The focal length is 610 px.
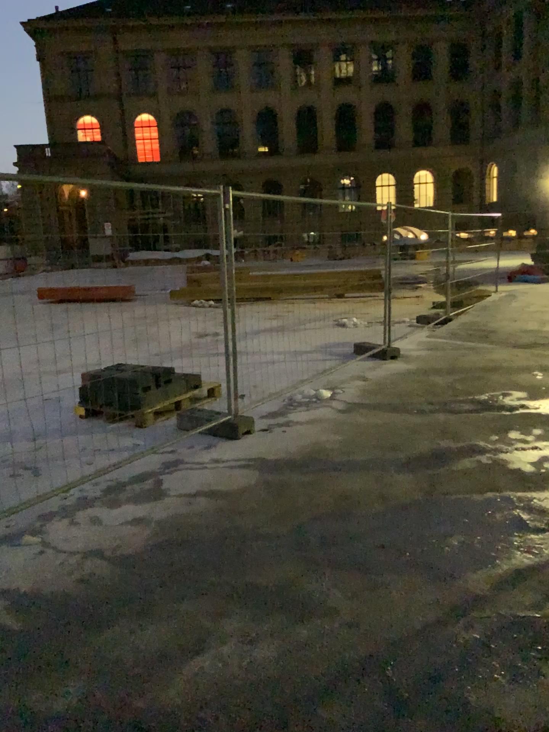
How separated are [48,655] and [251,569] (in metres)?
0.97

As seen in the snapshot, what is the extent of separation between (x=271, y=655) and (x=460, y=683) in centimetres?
69

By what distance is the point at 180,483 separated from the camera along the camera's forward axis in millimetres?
3980

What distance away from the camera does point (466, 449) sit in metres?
4.43

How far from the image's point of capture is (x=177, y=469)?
13.8 ft

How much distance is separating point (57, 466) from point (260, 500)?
1.53 metres

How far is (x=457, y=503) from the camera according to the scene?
140 inches

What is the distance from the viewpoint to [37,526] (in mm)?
3400

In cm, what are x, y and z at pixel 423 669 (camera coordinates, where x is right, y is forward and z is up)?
(55, 221, -114)

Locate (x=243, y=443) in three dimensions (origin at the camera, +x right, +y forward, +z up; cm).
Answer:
(-23, 467, -66)

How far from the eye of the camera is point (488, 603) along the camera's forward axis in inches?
102

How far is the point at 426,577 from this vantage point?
2803 millimetres

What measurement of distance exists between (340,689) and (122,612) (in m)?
1.00

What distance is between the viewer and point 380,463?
422 cm

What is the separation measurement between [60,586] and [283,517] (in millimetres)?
1245

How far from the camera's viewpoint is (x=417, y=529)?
327 cm

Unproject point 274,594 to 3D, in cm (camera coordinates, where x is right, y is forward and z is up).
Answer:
(1, 271, -106)

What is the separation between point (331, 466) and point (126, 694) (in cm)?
231
